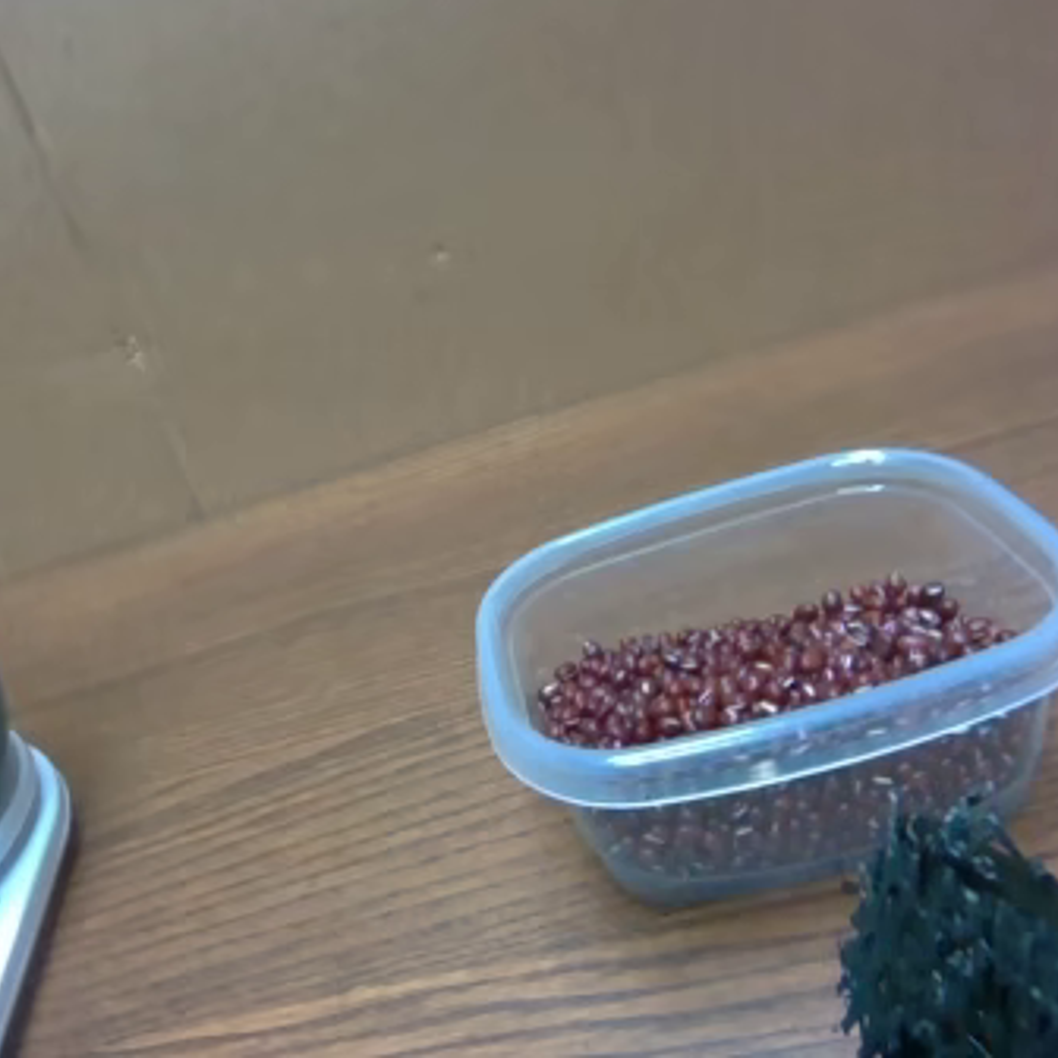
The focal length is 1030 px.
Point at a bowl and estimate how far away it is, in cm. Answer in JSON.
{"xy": [741, 807], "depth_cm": 25.9}
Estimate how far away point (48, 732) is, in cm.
49.4
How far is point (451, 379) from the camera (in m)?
0.618
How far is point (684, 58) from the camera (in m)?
0.544
